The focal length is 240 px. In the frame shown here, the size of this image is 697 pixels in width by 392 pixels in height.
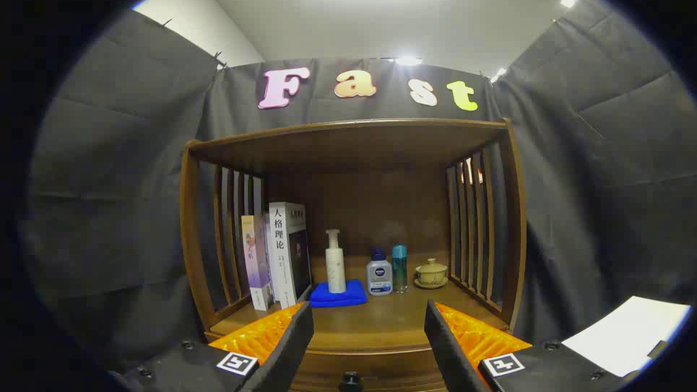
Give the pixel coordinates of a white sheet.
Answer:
(630, 333)

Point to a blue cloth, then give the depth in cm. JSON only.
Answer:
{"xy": [347, 298], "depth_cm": 47.0}

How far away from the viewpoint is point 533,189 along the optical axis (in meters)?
0.881

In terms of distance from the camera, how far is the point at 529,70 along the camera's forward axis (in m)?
0.937

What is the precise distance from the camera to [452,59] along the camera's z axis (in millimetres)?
1672

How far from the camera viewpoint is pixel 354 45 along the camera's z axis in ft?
5.784

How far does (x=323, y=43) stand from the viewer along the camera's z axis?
1793 mm

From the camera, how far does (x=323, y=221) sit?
650 mm

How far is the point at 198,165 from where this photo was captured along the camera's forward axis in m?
0.372

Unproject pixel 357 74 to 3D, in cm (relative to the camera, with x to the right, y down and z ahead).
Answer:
(3.7, -92.8, 138.2)

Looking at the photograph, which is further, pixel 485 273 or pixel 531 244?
pixel 531 244

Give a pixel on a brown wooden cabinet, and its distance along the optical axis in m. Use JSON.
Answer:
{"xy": [355, 232], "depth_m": 0.641}

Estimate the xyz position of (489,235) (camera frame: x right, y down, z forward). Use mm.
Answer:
(256, 80, 371)

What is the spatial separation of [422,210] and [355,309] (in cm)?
35.5

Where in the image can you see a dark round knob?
(350, 381)

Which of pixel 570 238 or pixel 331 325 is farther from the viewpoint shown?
pixel 570 238

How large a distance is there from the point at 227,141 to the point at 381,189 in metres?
0.430

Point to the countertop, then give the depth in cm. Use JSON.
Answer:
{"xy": [384, 323], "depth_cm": 36.8}

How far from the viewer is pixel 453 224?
0.587 metres

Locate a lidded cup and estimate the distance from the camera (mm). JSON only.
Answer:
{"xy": [430, 274], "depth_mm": 515}

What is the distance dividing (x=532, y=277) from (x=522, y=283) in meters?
0.819

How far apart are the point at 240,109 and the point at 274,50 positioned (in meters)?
1.219

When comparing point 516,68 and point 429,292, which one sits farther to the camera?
point 516,68
